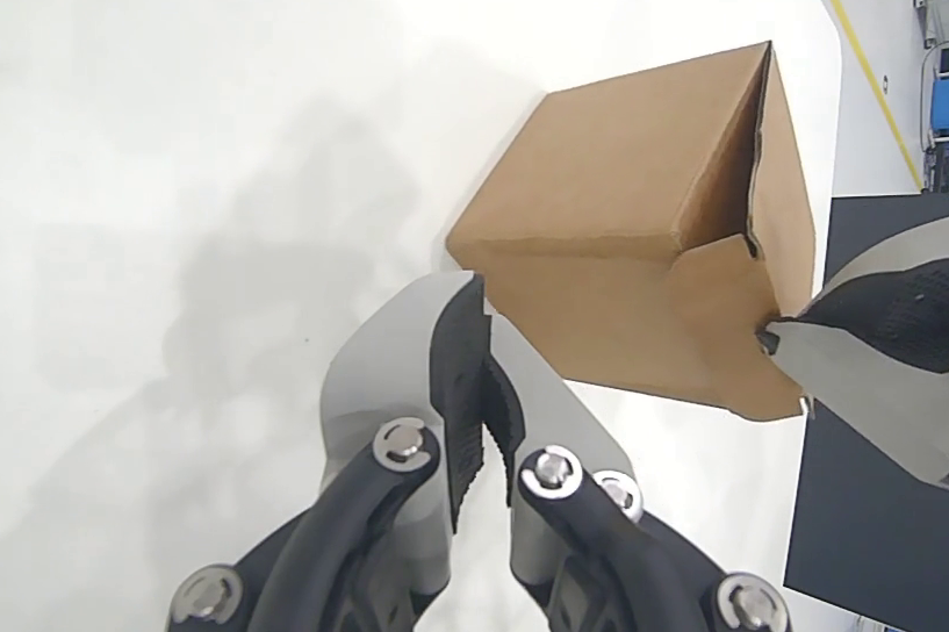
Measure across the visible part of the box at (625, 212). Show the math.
Actual size ≈ 10.6 cm
Opposite edges: (597, 83), (665, 395)
Apparent size = √((665 − 597)² + (395 − 83)²) = 319 px
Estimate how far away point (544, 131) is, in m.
0.19
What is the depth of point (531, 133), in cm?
19.2
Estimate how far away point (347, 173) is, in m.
0.15
